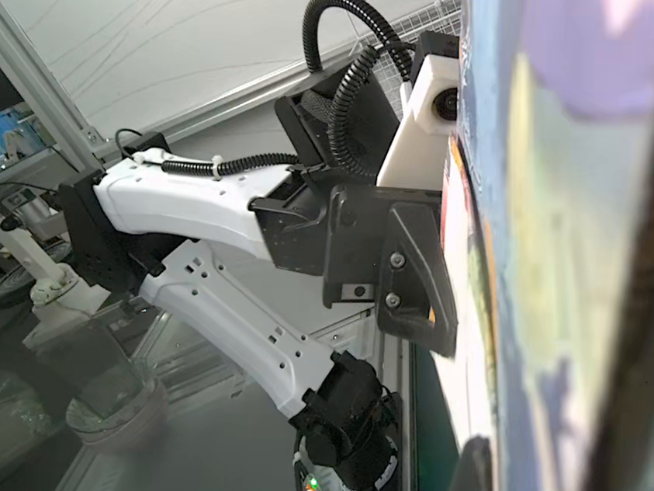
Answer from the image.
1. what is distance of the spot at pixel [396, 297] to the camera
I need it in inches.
Roughly 11.0 in.
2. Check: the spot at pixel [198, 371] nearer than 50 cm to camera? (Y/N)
N
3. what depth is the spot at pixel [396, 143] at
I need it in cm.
The spot at pixel [396, 143] sits about 27.6 cm away.
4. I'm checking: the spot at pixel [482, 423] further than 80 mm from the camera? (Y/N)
Y
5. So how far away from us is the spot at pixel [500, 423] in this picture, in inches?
Roughly 3.6 in from the viewpoint.
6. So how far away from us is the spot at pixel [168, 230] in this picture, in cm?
Roughly 49.4 cm.
